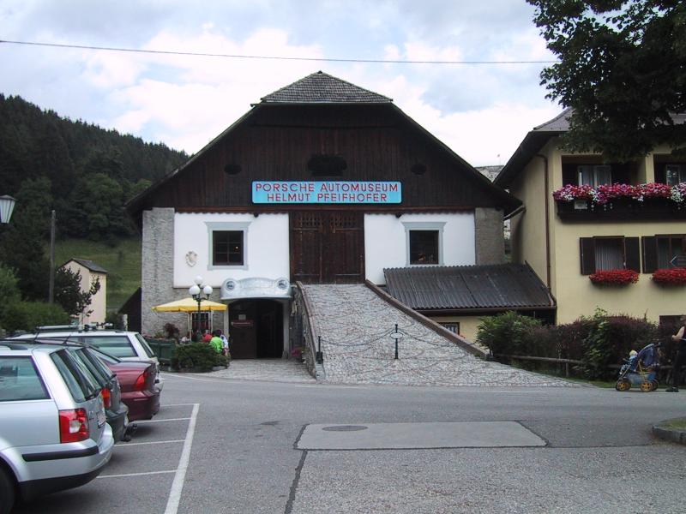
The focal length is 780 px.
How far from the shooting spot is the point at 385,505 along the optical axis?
22.4ft

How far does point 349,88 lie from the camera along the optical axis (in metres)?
32.9

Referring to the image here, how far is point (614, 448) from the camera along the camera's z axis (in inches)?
364

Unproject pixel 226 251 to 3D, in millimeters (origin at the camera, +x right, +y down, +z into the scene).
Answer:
(-4768, -229, 31953)

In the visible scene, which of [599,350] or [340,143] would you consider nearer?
[599,350]

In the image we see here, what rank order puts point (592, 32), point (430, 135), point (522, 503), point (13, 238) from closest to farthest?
1. point (522, 503)
2. point (592, 32)
3. point (430, 135)
4. point (13, 238)

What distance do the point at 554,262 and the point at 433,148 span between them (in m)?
7.22

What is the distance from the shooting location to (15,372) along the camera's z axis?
21.8ft

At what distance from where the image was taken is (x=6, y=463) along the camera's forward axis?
20.4 ft

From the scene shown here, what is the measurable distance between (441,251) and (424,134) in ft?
16.2

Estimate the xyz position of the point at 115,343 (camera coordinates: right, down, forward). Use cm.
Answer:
(-356, 136, 1217)

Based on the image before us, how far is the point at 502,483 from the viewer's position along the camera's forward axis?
7.52 m

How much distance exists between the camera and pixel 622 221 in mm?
28984

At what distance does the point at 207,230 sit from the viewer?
31.7 metres

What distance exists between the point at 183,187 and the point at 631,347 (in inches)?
765

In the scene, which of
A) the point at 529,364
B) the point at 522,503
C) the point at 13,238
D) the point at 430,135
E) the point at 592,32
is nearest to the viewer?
the point at 522,503

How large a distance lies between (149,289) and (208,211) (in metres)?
3.96

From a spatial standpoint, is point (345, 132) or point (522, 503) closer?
point (522, 503)

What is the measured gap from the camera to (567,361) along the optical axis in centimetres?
1964

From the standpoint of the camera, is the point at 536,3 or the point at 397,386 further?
the point at 397,386

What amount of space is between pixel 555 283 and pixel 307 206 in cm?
1034

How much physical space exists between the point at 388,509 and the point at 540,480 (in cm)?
181

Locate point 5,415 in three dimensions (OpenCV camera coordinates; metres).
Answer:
(-2.77, 1.30, 6.39)
